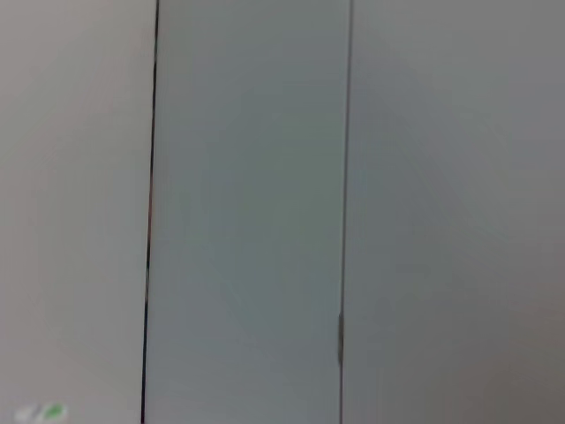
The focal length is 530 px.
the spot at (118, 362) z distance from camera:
793 millimetres.
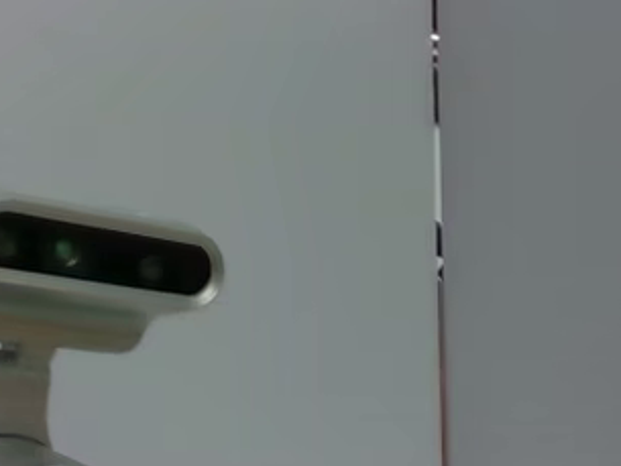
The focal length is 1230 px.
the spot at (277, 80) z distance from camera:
895 millimetres.
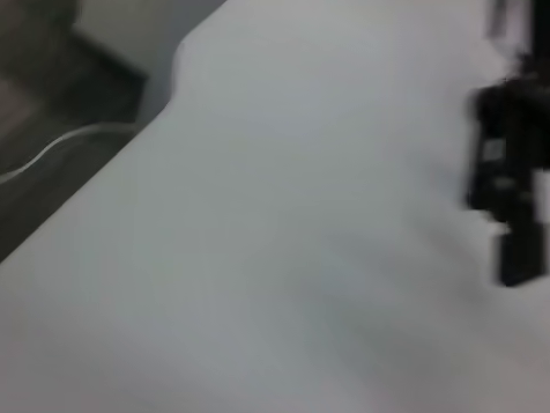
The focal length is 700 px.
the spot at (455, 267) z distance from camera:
364 millimetres.
